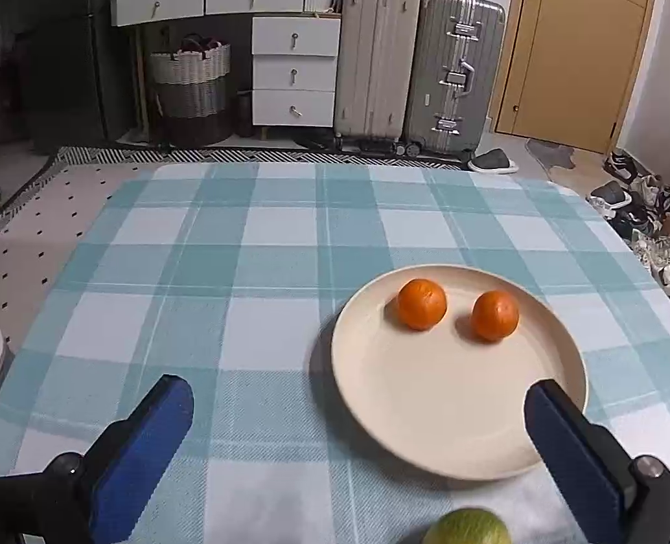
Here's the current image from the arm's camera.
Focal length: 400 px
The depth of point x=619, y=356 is 32 cm.
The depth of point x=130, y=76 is 184 cm.
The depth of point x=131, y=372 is 29 cm.
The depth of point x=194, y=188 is 52 cm.
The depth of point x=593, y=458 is 6 cm.
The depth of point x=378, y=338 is 33 cm.
